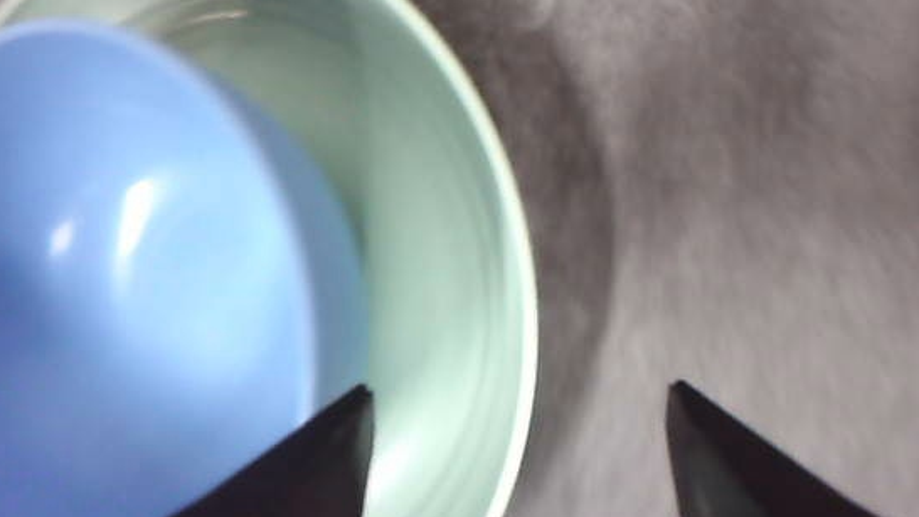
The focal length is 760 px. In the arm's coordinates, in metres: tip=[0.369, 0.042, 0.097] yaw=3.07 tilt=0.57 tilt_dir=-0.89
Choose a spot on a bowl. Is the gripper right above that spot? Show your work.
Bowl: pixel (115, 314)
Where the gripper would land: (630, 356)
Offset right in the image: about -0.160 m
Offset up in the image: about 0.005 m
Image right, in the arm's axes = (cos(yaw), sin(yaw)) = (cos(3.07), sin(3.07)) = (-0.997, 0.072)
Image up, in the arm's axes = (-sin(yaw), cos(yaw)) = (-0.072, -0.997)
Move = offset right * image right + offset up * image up = -0.160 * (-0.997, 0.072) + 0.005 * (-0.072, -0.997) = (0.159, -0.017) m
Goal = tip + move = (0.369, 0.042) + (0.159, -0.017) = (0.528, 0.025) m
Distance to move = sqrt(0.159^2 + (-0.017)^2) = 0.160 m
Lined up (within 0.02 m)? 0.160 >= 0.02, so no
